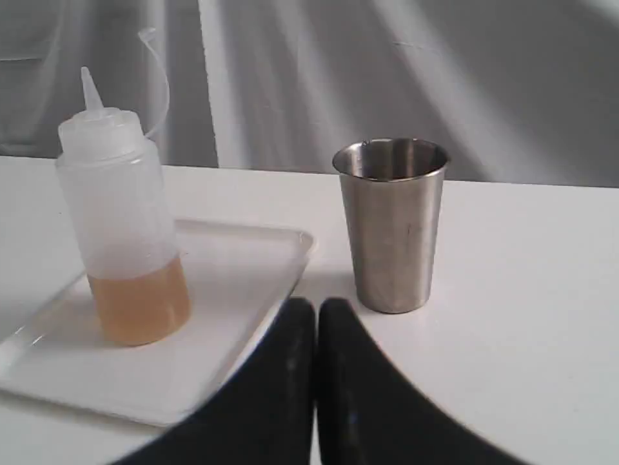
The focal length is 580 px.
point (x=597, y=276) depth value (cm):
50.7
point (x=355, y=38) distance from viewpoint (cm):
119.7
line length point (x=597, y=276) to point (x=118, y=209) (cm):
40.2
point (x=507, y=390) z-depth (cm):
39.0
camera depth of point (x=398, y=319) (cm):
46.6
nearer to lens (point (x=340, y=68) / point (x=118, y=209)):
point (x=118, y=209)
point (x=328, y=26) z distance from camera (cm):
120.8
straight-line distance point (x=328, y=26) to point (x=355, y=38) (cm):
6.4
